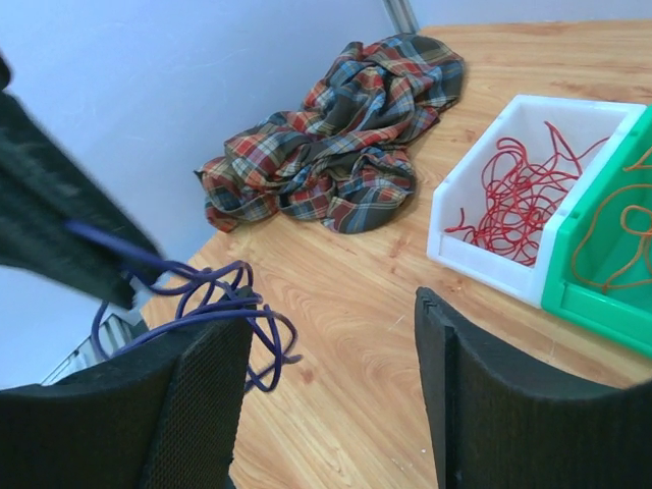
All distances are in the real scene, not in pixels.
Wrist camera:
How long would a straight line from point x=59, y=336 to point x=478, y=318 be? 624 mm
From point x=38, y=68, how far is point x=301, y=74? 373 mm
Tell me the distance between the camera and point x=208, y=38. 649 mm
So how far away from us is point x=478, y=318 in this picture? 386 mm
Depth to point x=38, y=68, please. 555 mm
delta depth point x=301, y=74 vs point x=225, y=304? 622 mm
